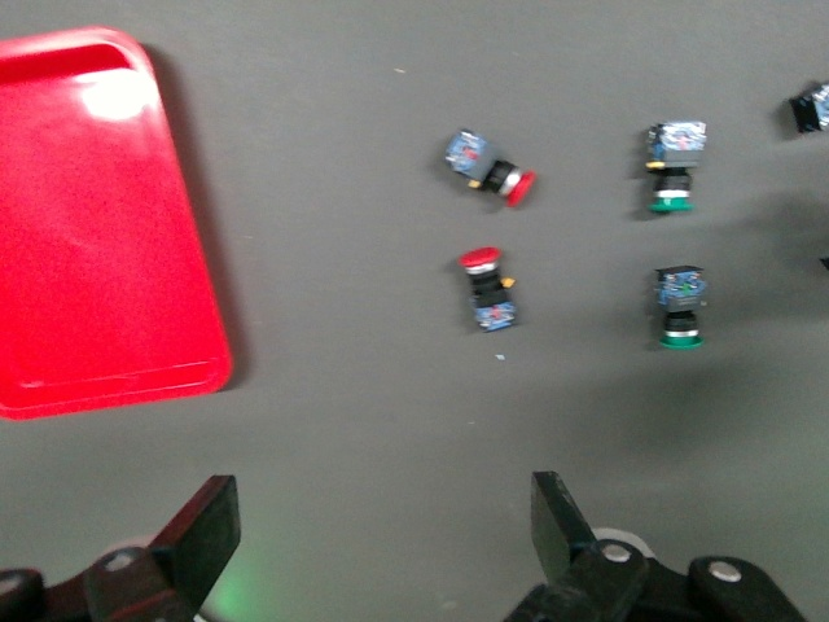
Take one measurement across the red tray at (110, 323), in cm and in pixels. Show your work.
Physical size ≈ 33.9 cm
Opposite edges: (64, 32), (118, 404)
Size in pixels = √((118 - 64)² + (404 - 32)²) = 376 px
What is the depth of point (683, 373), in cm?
52.0
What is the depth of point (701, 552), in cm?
57.8
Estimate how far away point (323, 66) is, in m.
0.45
